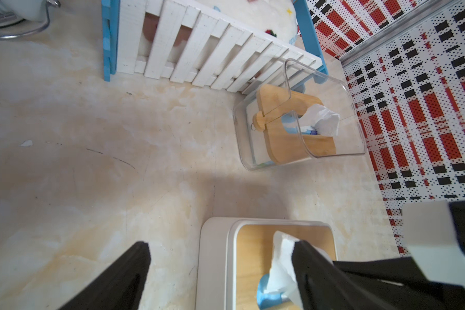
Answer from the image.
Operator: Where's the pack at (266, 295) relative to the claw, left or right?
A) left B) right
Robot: B
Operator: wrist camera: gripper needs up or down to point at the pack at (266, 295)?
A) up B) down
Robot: B
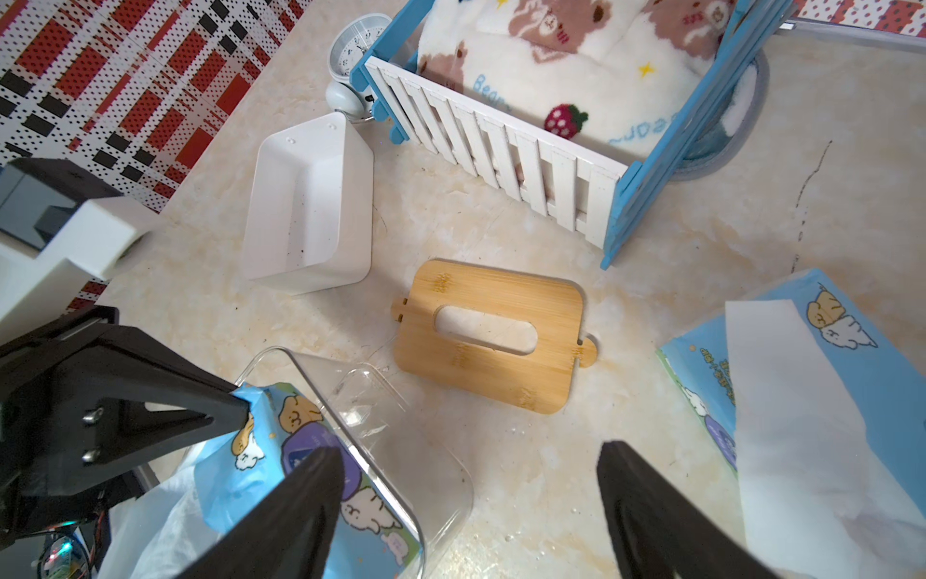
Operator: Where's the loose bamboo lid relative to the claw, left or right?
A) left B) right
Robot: B
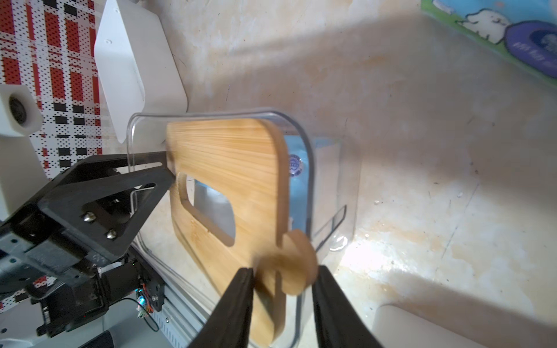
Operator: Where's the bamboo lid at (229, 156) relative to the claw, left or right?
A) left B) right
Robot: A
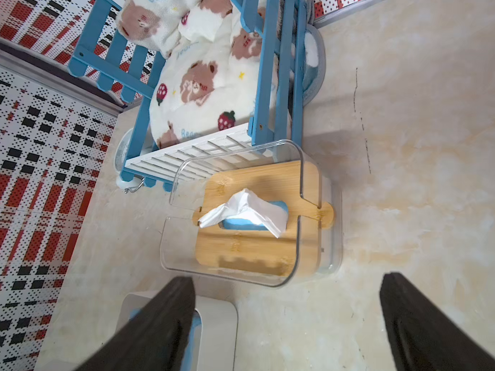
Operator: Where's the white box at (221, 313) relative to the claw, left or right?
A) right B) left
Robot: B
